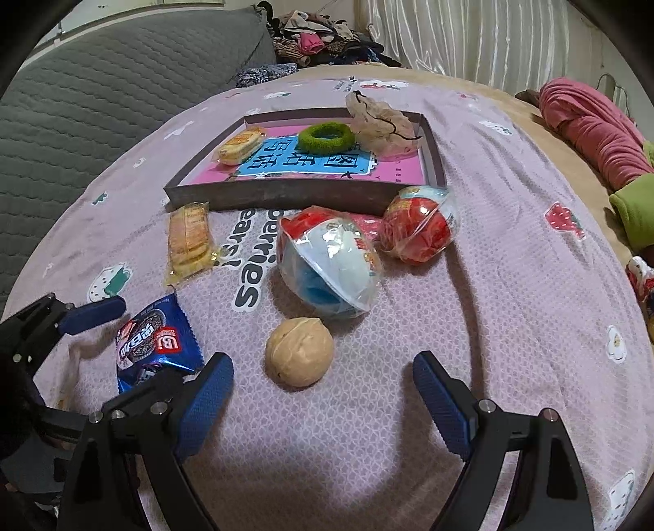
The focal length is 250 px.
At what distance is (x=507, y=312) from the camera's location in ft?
0.426

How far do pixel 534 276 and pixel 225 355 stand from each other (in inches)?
8.50

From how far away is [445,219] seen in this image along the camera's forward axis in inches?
5.56

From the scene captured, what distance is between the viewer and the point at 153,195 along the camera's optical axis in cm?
28.2

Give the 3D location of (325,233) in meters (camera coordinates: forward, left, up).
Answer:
(0.121, 0.000, 0.025)

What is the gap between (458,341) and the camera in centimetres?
12.5

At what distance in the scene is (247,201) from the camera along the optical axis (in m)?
0.231

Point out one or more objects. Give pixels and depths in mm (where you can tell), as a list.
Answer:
- red wrapped ball (421,229): 138 mm
- shallow dark tray (286,196): 218 mm
- small yellow snack (241,145): 280 mm
- green ring (326,137)
- walnut (299,352): 108 mm
- blue-and-red wrapped ball (329,268): 116 mm

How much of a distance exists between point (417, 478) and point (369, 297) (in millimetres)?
95

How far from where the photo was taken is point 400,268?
16.2 centimetres

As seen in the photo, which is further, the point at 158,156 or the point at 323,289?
the point at 158,156

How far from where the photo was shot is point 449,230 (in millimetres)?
144

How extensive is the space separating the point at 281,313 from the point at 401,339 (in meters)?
0.072

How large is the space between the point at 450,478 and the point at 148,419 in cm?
13.1

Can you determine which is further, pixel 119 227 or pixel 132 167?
pixel 132 167

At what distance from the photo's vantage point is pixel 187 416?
0.068 meters

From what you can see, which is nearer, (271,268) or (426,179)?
(271,268)

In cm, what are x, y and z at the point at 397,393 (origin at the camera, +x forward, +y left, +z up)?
(11.3, -3.6, -5.4)
